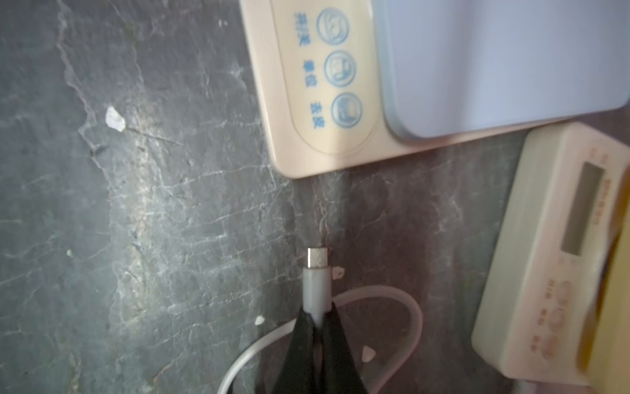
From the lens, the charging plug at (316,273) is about 8 cm away.
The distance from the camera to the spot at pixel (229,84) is 10 cm.
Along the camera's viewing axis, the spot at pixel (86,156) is 9 cm out.
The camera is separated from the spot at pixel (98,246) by 9 cm.
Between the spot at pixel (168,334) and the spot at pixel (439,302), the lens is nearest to the spot at pixel (168,334).
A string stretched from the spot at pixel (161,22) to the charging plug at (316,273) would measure 11 cm.
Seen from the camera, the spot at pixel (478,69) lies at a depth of 8 cm.
